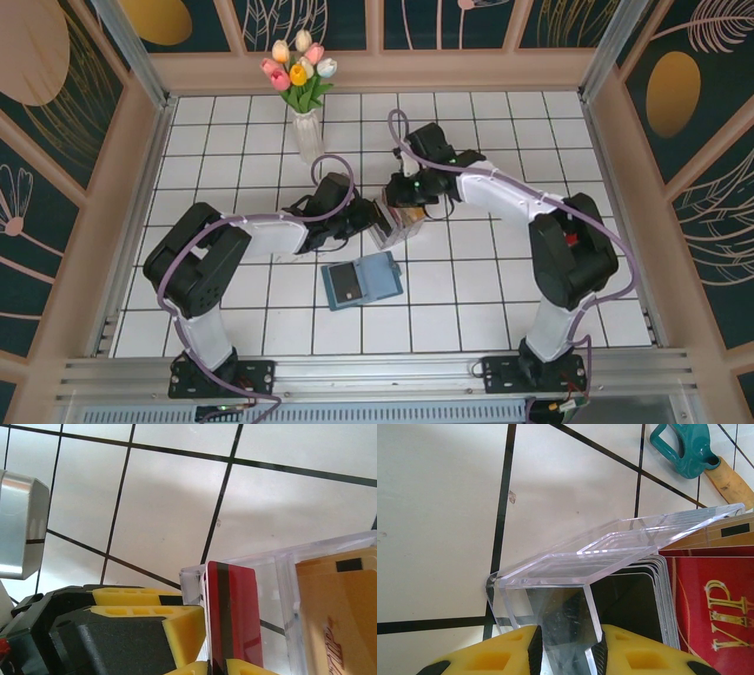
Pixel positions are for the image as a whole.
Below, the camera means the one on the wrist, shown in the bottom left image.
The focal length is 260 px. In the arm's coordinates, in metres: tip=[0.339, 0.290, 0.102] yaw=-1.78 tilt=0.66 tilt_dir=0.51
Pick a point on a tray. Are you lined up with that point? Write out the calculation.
Tray: pixel (285, 558)
Going straight down, the gripper lands at: (217, 674)
Gap right in the image ≈ 0.006 m
Gap up in the image ≈ 0.047 m
Image right, in the arm's axes = (cos(yaw), sin(yaw)) = (cos(-1.78), sin(-1.78)) = (-0.208, -0.978)
Image up, in the arm's axes = (-sin(yaw), cos(yaw)) = (0.978, -0.208)
Move = gap right × image right + gap up × image up = 0.006 × (-0.208, -0.978) + 0.047 × (0.978, -0.208) = (0.045, -0.016) m
Target = tip + move = (0.339, 0.290) + (0.045, -0.016) = (0.384, 0.274) m
Distance to move = √(0.045² + (-0.016)²) = 0.048 m
Lined up (within 0.02 m)? 0.048 ≥ 0.02, so no
